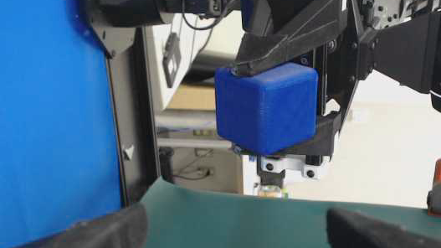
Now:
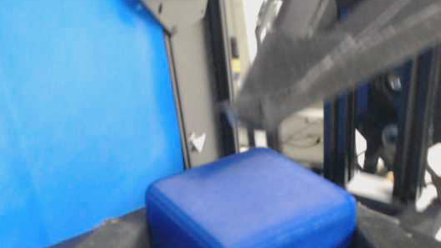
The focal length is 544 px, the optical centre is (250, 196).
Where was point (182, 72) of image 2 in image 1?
[116, 90]
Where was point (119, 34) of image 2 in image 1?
[73, 54]
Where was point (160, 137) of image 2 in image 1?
[101, 144]
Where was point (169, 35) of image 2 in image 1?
[109, 58]
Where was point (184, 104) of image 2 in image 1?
[118, 118]
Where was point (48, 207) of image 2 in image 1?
[24, 191]
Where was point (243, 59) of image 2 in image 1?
[154, 88]
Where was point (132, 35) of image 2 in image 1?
[82, 56]
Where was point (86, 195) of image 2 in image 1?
[50, 186]
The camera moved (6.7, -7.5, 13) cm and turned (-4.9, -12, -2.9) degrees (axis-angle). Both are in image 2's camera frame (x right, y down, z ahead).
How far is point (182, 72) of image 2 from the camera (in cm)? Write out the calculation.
Match in image 1: (116, 90)
Lens distortion: small
Corrected for the turn = (116, 90) rotated by (4.9, 12, 2.9) degrees = (238, 41)
Shift in x = 238 - 182 = 56 px
Pixels from centre = 238 - 250 = -12 px
Depth = (focal length * move right - pixels from centre * move ahead) / shift = (544 * 6.7 - (-12) * 13) / 56 = (3644.8 - (-156)) / 56 = 3800.8 / 56 = 67.9 cm
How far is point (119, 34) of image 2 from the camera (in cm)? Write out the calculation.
Match in image 1: (73, 54)
Lens distortion: small
Corrected for the turn = (73, 54) rotated by (4.9, 12, 2.9) degrees = (198, 4)
Shift in x = 198 - 119 = 79 px
Pixels from centre = 198 - 250 = -52 px
Depth = (focal length * move right - pixels from centre * move ahead) / shift = (544 * 6.7 - (-52) * 13) / 79 = (3644.8 - (-676)) / 79 = 4320.8 / 79 = 54.7 cm
